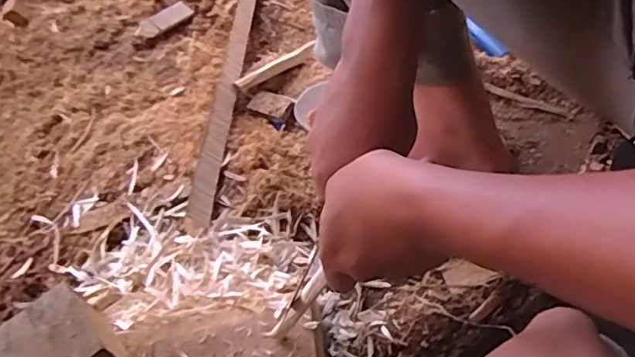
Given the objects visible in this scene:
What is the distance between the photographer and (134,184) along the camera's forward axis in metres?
0.686

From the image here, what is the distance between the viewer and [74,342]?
18.30 inches

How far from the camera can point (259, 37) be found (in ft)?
2.713

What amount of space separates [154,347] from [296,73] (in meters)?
0.383

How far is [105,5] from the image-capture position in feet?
2.914

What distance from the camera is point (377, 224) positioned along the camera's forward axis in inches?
12.42

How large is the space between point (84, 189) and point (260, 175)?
213 millimetres

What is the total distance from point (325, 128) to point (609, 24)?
20.4 cm

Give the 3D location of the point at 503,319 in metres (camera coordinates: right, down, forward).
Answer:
(0.171, 0.130, 0.498)

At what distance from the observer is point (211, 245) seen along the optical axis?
0.599 meters

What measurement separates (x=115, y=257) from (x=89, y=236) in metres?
0.050

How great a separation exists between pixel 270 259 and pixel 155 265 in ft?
0.357

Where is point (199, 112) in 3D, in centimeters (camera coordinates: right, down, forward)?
(-13.8, -7.9, 72.8)

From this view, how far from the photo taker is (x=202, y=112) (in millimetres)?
724

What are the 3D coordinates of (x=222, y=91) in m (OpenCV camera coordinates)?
(-0.111, -0.106, 0.724)

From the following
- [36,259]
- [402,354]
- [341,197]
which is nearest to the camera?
[341,197]

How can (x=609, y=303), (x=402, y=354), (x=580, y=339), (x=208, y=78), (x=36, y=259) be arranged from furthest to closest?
(x=208, y=78)
(x=36, y=259)
(x=402, y=354)
(x=580, y=339)
(x=609, y=303)

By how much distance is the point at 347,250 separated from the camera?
13.62 inches

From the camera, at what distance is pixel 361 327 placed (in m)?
0.525

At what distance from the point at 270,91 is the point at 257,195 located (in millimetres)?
173

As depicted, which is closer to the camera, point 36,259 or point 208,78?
point 36,259

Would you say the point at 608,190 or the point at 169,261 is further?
the point at 169,261

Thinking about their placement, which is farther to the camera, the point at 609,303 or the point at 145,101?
the point at 145,101
